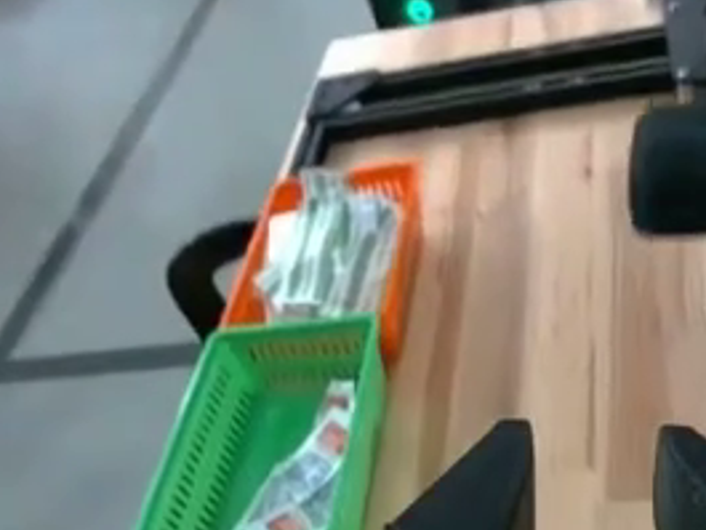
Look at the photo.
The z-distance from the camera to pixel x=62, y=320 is 87.9 inches.
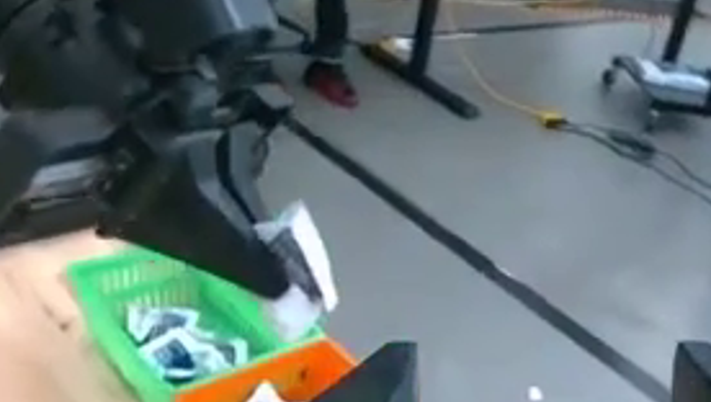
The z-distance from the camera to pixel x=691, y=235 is 106.2 inches.
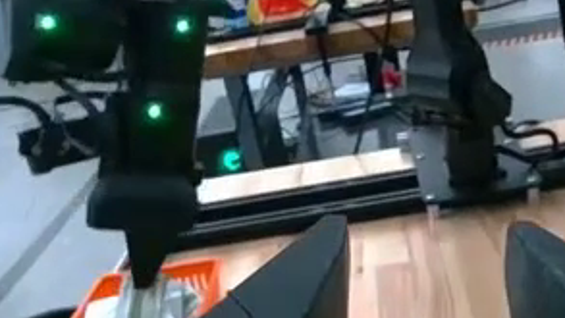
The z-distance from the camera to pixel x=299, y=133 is 105.6 inches.
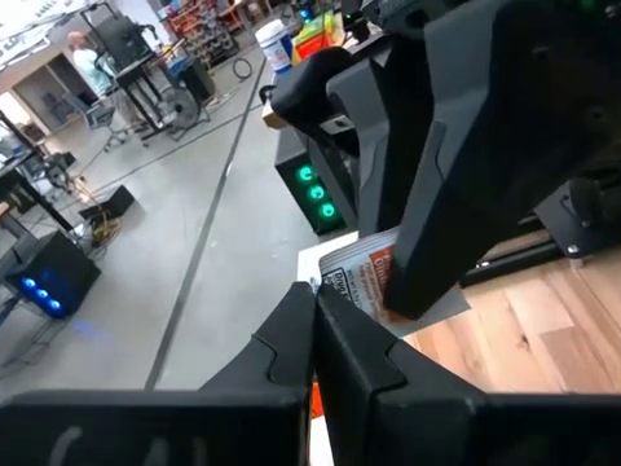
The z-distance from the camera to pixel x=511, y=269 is 19.5 inches.
